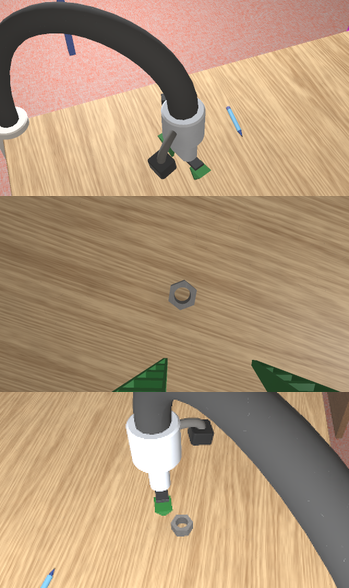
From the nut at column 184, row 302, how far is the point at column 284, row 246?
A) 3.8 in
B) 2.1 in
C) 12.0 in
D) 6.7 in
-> D) 6.7 in
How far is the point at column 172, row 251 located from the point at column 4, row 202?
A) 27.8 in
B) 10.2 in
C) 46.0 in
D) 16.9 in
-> B) 10.2 in
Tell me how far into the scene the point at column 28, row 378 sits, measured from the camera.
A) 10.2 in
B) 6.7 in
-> A) 10.2 in
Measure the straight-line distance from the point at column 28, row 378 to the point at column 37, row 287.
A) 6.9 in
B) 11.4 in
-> A) 6.9 in
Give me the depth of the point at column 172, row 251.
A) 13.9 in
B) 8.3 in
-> B) 8.3 in
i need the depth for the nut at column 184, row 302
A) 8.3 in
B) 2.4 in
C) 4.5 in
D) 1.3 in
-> A) 8.3 in
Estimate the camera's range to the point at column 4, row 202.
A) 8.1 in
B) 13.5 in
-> A) 8.1 in
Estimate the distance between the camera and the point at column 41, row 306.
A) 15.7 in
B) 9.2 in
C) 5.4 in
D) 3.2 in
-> B) 9.2 in
